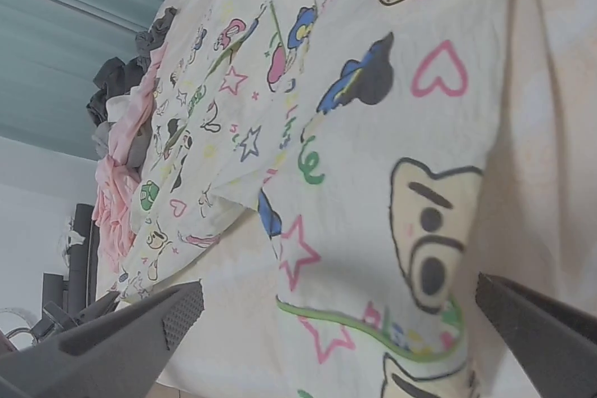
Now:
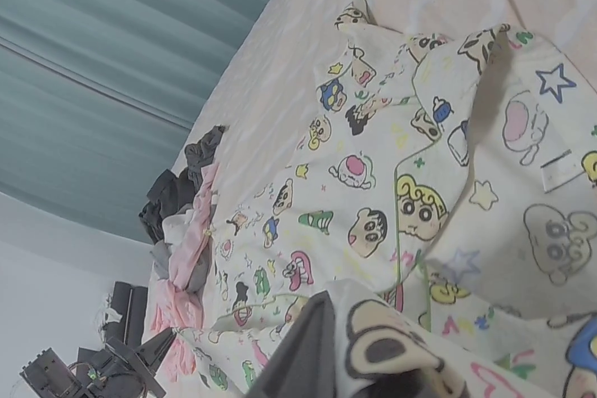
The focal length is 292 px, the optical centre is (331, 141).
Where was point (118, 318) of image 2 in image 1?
[81, 240]
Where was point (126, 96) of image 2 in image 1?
[82, 2]
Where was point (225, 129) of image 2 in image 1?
[176, 11]
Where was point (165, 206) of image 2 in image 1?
[112, 89]
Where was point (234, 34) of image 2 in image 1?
out of view
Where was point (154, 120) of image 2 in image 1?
[111, 27]
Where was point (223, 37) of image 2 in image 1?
out of view
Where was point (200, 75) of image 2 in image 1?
out of view
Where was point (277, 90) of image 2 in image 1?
out of view
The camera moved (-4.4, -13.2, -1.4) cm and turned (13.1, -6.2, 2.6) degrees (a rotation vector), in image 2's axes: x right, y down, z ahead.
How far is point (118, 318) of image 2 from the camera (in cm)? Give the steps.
Match in image 1: (81, 240)
Lens distortion: too large to triangulate
Estimated depth: about 184.0 cm
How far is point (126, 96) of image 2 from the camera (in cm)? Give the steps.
Match in image 1: (82, 2)
Lens distortion: too large to triangulate
Estimated depth: about 153.2 cm
